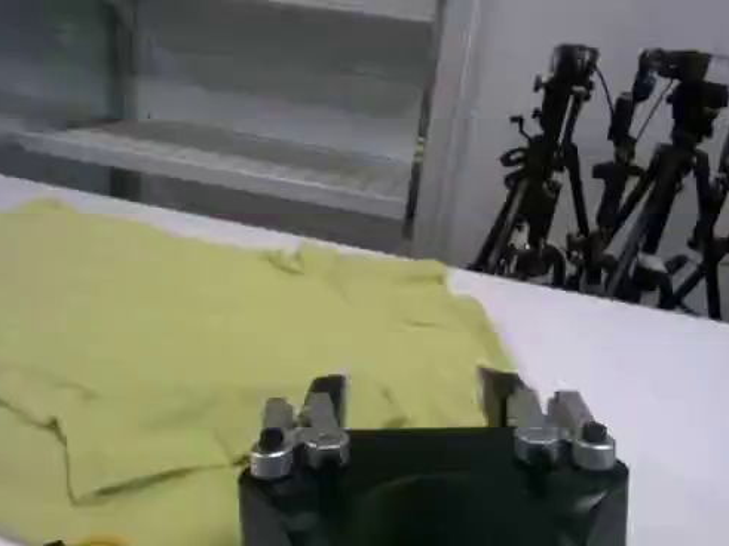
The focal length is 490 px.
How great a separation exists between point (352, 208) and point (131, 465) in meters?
0.783

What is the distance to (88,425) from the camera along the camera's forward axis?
0.259 m

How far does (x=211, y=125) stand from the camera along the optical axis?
1433 millimetres

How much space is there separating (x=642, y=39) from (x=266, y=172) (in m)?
1.037

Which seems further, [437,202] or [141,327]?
[437,202]

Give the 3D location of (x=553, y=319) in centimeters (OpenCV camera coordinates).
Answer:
(16.9, 4.2, 42.7)

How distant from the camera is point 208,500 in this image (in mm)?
224

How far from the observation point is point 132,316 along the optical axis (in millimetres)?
362

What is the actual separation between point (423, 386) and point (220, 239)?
293mm

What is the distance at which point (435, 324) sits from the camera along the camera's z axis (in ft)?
1.291

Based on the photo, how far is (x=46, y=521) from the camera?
8.18 inches

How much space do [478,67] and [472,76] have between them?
2.8cm

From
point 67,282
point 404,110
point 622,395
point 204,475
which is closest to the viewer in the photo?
point 204,475

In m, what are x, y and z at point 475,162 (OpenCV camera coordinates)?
(0.319, -0.315, 1.386)

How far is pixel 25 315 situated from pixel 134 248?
13.3 centimetres

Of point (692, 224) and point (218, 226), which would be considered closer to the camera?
point (218, 226)

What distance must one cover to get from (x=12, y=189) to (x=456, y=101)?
105.2cm

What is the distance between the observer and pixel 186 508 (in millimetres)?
219

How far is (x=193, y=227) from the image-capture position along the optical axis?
21.23 inches

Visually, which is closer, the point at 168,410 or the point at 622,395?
the point at 168,410

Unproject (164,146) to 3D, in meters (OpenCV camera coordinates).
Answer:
(-0.466, -0.297, 1.195)

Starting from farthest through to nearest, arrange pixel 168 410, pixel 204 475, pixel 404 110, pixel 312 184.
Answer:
pixel 404 110 → pixel 312 184 → pixel 168 410 → pixel 204 475

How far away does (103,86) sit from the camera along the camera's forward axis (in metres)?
1.391
